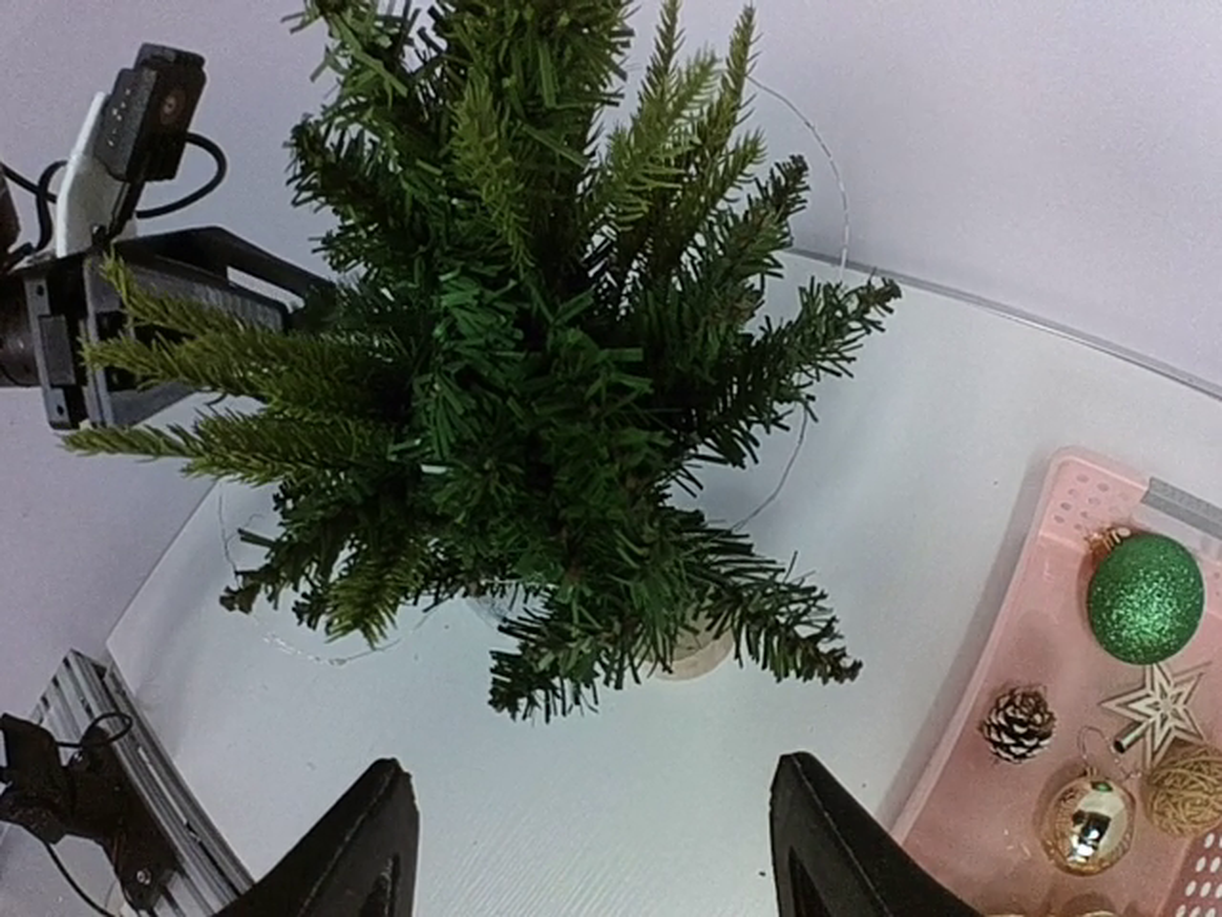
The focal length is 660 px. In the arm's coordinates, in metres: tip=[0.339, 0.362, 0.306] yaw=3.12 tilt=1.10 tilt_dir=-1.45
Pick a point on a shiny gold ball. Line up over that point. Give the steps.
Shiny gold ball: at (1085, 818)
Spot straight below the gripper: (742, 840)
Offset right in the picture ≈ 0.190 m
Offset up in the picture ≈ -0.029 m (measured in the arm's xy plane; from this camera angle, the point appears above the landing spot)
Picture right, in the arm's axes = (cos(yaw), sin(yaw)) = (cos(3.12), sin(3.12)) = (-1.000, 0.022)
Picture up, in the arm's axes = (-sin(yaw), cos(yaw)) = (-0.022, -1.000)
Move = offset right × picture right + offset up × picture up = 0.190 × (-1.000, 0.022) + (-0.029) × (-0.022, -1.000) = (-0.189, 0.033) m
Target = tip + move = (0.339, 0.362) + (-0.189, 0.033) = (0.150, 0.395) m
Distance to move = √((-0.189)² + 0.033²) = 0.192 m
Lined up before the move (within 0.02 m)? 0.192 ≥ 0.02, so no
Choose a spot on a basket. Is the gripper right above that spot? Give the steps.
Basket: at (1079, 507)
Spot straight below the gripper: (742, 840)
Offset right in the picture ≈ 0.240 m
Offset up in the picture ≈ 0.151 m
Picture right, in the arm's axes = (cos(yaw), sin(yaw)) = (cos(3.12), sin(3.12)) = (-1.000, 0.022)
Picture up, in the arm's axes = (-sin(yaw), cos(yaw)) = (-0.022, -1.000)
Move = offset right × picture right + offset up × picture up = 0.240 × (-1.000, 0.022) + 0.151 × (-0.022, -1.000) = (-0.243, -0.146) m
Target = tip + move = (0.339, 0.362) + (-0.243, -0.146) = (0.096, 0.216) m
Distance to move = √((-0.243)² + (-0.146)²) = 0.283 m
Lined up (within 0.02 m)? 0.283 ≥ 0.02, so no
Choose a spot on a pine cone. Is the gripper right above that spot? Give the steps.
Pine cone: at (1016, 723)
Spot straight below the gripper: (742, 840)
Offset right in the picture ≈ 0.161 m
Offset up in the picture ≈ 0.034 m
Picture right, in the arm's axes = (cos(yaw), sin(yaw)) = (cos(3.12), sin(3.12)) = (-1.000, 0.022)
Picture up, in the arm's axes = (-sin(yaw), cos(yaw)) = (-0.022, -1.000)
Move = offset right × picture right + offset up × picture up = 0.161 × (-1.000, 0.022) + 0.034 × (-0.022, -1.000) = (-0.162, -0.030) m
Target = tip + move = (0.339, 0.362) + (-0.162, -0.030) = (0.177, 0.332) m
Distance to move = √((-0.162)² + (-0.030)²) = 0.165 m
Lined up (within 0.02 m)? 0.165 ≥ 0.02, so no
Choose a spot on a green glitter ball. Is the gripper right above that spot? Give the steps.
Green glitter ball: at (1146, 597)
Spot straight below the gripper: (742, 840)
Offset right in the picture ≈ 0.248 m
Offset up in the picture ≈ 0.077 m
Picture right, in the arm's axes = (cos(yaw), sin(yaw)) = (cos(3.12), sin(3.12)) = (-1.000, 0.022)
Picture up, in the arm's axes = (-sin(yaw), cos(yaw)) = (-0.022, -1.000)
Move = offset right × picture right + offset up × picture up = 0.248 × (-1.000, 0.022) + 0.077 × (-0.022, -1.000) = (-0.250, -0.072) m
Target = tip + move = (0.339, 0.362) + (-0.250, -0.072) = (0.089, 0.290) m
Distance to move = √((-0.250)² + (-0.072)²) = 0.260 m
Lined up (within 0.02 m)? 0.260 ≥ 0.02, so no
